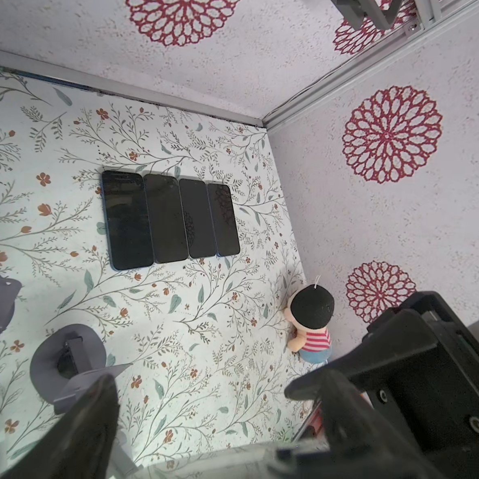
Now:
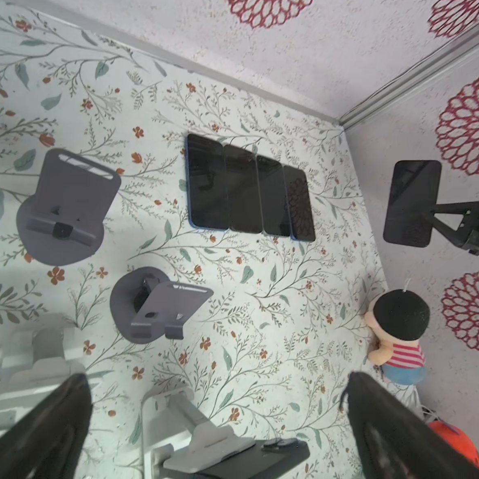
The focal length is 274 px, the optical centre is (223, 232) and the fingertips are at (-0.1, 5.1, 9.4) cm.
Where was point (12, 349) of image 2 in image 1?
out of view
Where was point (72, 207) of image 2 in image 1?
out of view
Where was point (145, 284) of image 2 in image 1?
[67, 346]
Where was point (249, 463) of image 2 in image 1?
out of view
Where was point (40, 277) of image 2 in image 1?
out of view
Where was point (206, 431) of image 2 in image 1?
out of view
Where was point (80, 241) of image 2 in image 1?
out of view
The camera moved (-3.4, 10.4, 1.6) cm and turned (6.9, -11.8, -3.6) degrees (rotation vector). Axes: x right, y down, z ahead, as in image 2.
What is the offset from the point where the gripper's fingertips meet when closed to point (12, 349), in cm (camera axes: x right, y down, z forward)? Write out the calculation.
In image 1: out of view, so can't triangulate
Depth ~ 25.2 cm
Right of the camera ~ -19.3 cm
Down from the camera ~ 10.1 cm
Offset = (right, down, depth) - fingertips = (-19.3, 10.1, 25.2) - (-0.1, 5.1, 9.4) = (-19.2, 5.0, 15.8) cm
Between the fingers? no
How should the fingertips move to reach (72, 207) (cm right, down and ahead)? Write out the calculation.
In image 1: out of view, so can't triangulate
Depth ~ 25.2 cm
Right of the camera = (x - centre x) * depth / focal length = (72 - 223) * 25.2 / 274 = -13.9 cm
Down from the camera = (y - centre y) * depth / focal length = (207 - 232) * 25.2 / 274 = -2.3 cm
Offset = (right, down, depth) - fingertips = (-13.9, -2.3, 25.2) - (-0.1, 5.1, 9.4) = (-13.8, -7.4, 15.8) cm
Between the fingers? no
